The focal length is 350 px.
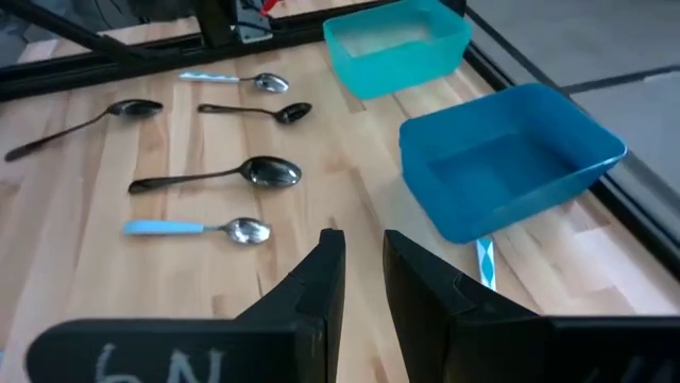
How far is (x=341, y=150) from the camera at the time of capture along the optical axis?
426mm

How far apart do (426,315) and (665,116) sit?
2.202 metres

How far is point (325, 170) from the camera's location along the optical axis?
40.7cm

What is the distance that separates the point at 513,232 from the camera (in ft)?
1.120

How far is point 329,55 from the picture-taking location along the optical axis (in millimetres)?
525

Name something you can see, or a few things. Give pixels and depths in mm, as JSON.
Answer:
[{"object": "striped handle", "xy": [486, 261], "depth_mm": 311}, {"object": "blue bin", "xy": [510, 160], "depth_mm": 397}]

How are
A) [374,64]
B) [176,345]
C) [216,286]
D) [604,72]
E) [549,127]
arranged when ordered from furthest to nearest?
[604,72] → [374,64] → [549,127] → [216,286] → [176,345]

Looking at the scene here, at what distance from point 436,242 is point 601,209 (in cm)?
17.8

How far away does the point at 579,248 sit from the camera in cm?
32.6

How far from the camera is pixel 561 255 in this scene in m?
0.322

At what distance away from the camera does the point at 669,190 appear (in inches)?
53.61

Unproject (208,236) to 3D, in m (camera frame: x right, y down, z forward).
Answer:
(-0.134, 0.050, 0.357)

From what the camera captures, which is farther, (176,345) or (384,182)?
(384,182)

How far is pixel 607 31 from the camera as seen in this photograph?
2112mm

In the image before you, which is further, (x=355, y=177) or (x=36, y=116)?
(x=36, y=116)

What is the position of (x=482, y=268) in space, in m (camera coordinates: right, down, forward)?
(0.129, 0.071, 0.307)

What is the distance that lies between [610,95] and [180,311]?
2.163 metres

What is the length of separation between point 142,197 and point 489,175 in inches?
15.52
